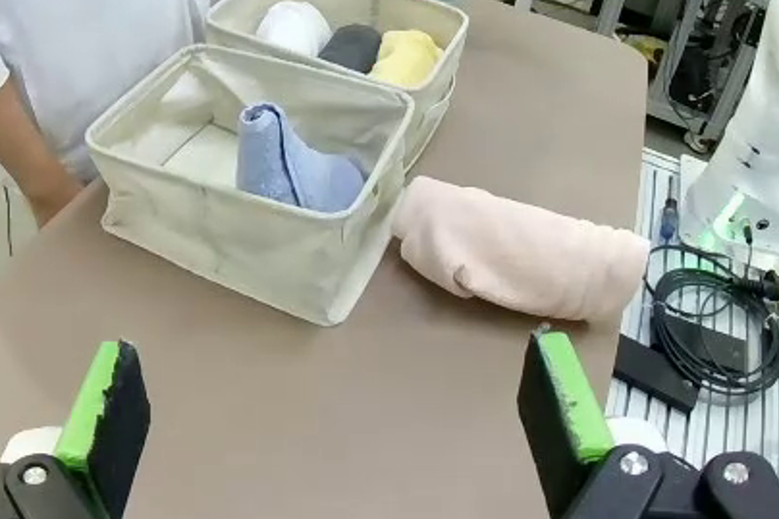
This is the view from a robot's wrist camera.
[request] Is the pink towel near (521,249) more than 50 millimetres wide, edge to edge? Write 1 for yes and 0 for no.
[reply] 1
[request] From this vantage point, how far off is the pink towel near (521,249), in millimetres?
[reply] Roughly 639 millimetres.
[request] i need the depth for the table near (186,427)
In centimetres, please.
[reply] Roughly 55.7 centimetres.
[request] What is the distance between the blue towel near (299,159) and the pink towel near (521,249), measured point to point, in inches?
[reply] Roughly 8.9 inches.
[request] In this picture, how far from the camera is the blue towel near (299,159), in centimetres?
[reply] Roughly 62.8 centimetres.
